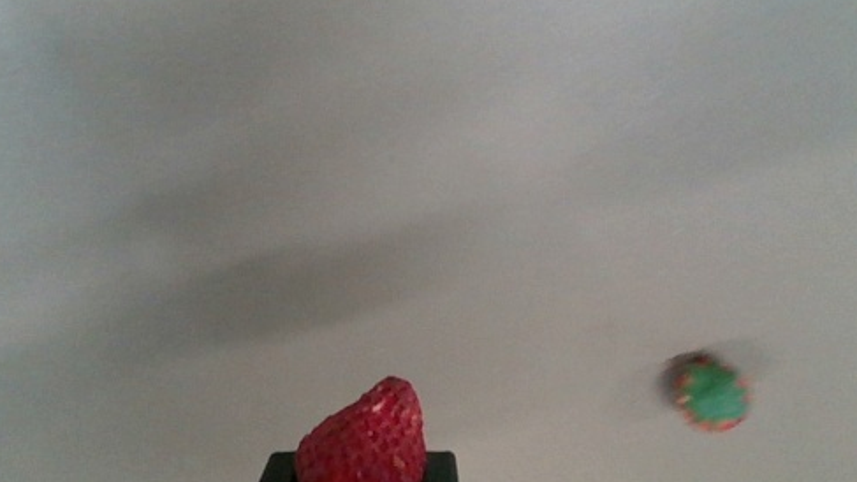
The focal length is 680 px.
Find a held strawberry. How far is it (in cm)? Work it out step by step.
Location: (361, 458)
Edges: (297, 460), (422, 474)
Apparent size = √((422 - 297)² + (474 - 460)²) = 126 px
Physical size ≈ 2.8 cm
Distance from the camera = focal length × physical size / apparent size = 680 × 2.8 / 126 = 15.1 cm
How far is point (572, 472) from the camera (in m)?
0.344
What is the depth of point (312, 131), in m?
0.251
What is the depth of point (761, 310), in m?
0.304
